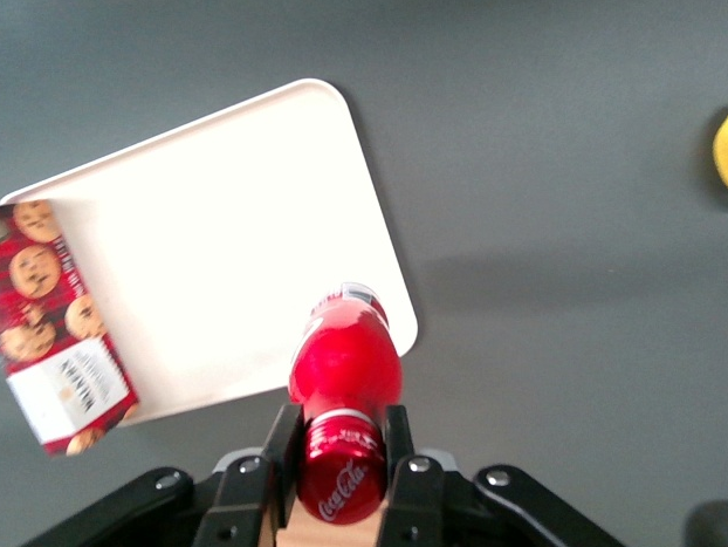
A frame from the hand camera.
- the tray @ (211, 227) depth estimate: 41.6 cm
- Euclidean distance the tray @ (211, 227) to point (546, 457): 39.1 cm
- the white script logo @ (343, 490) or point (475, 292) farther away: point (475, 292)
